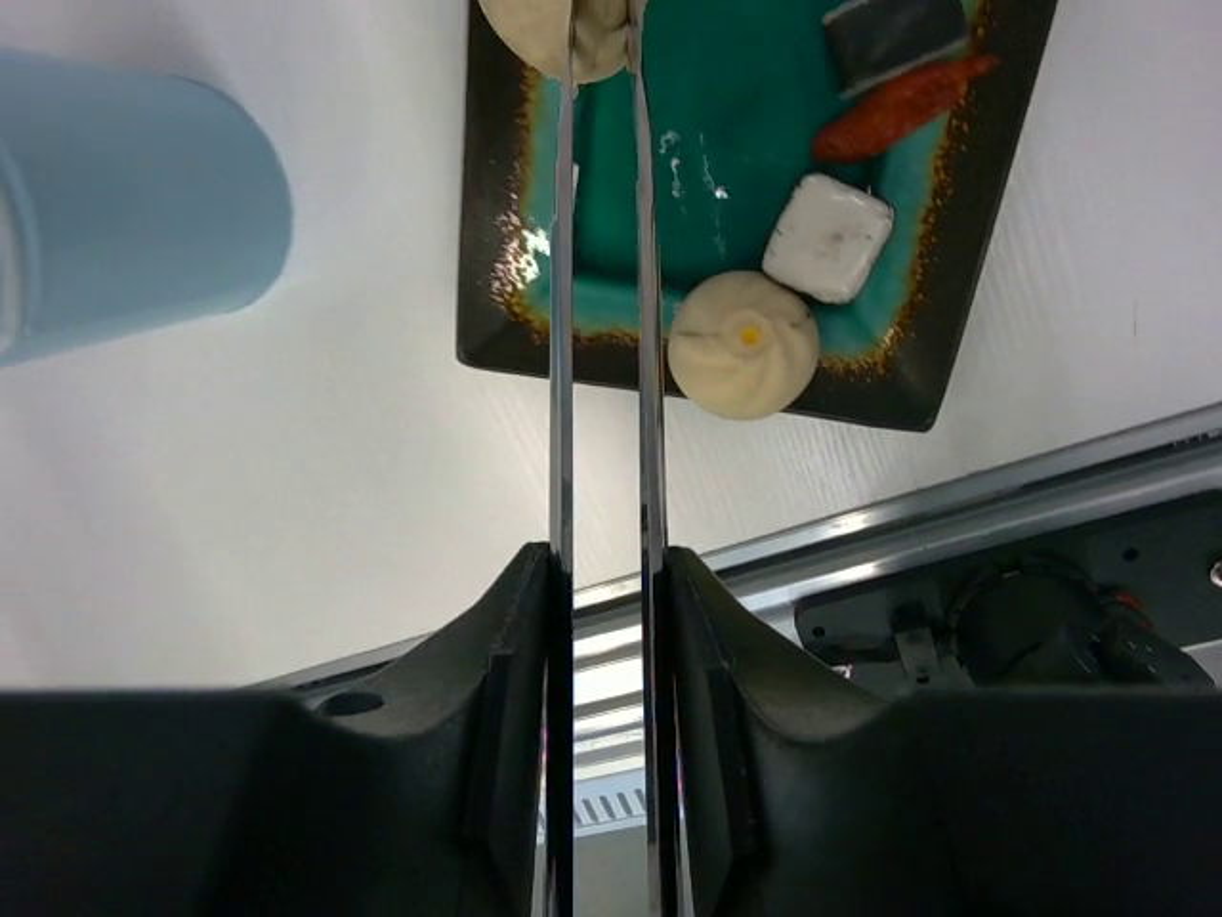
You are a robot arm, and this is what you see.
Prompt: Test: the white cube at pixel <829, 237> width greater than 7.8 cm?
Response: no

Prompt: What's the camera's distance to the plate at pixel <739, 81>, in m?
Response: Approximately 0.286 m.

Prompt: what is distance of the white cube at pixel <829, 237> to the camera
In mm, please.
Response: About 279 mm.

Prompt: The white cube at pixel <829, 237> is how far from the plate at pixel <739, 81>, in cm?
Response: Just about 7.1 cm.

